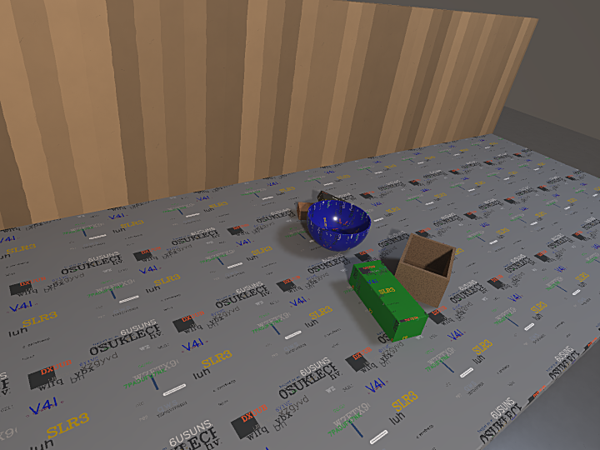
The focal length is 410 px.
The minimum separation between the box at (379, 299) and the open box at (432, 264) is 0.4 inches.
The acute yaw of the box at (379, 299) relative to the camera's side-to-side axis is 67 degrees.
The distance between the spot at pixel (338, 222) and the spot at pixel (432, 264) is 8.6 inches.
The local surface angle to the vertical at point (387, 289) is 90 degrees.
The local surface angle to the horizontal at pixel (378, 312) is 90 degrees.
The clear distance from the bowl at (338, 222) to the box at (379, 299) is 2.5 inches.
